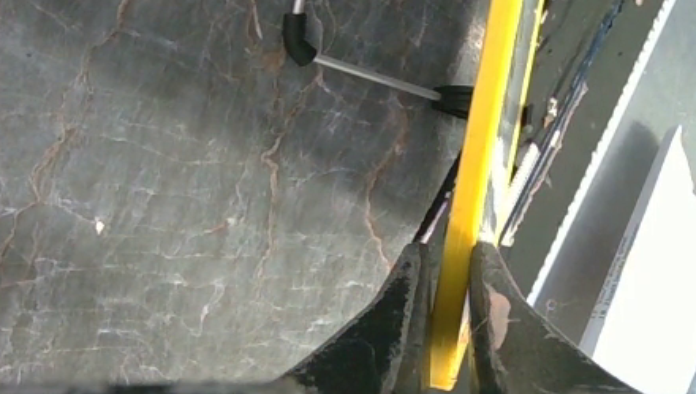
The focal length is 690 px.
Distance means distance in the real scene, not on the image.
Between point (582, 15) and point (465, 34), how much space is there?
12.1 cm

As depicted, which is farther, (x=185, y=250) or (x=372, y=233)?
(x=372, y=233)

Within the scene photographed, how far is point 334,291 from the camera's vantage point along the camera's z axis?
379 mm

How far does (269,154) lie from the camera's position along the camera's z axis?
34.1cm

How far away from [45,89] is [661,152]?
444 mm

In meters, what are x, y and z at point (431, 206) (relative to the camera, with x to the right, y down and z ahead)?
(0.051, 0.006, 0.412)

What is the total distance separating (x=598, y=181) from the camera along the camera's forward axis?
20.13 inches

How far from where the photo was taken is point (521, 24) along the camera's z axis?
141mm

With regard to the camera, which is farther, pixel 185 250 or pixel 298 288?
pixel 298 288

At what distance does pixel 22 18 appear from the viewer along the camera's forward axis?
10.68 inches

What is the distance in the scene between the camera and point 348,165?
0.37m

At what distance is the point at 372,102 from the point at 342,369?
0.30 m

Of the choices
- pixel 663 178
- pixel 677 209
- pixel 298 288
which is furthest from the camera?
pixel 677 209

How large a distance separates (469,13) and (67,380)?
28.0 cm

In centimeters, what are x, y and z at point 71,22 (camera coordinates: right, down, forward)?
(-10.5, -6.8, 28.1)

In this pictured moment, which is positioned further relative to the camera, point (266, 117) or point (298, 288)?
point (298, 288)

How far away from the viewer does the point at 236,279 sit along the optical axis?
34.2cm

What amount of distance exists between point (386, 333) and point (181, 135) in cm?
23.5

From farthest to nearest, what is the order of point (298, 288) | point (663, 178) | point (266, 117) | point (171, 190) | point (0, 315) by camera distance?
point (663, 178) → point (298, 288) → point (266, 117) → point (171, 190) → point (0, 315)

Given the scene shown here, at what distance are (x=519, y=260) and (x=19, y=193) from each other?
30.8cm

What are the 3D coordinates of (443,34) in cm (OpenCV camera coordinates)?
(5.6, -9.5, 39.3)

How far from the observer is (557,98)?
1.525 feet

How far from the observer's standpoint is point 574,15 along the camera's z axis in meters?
0.46
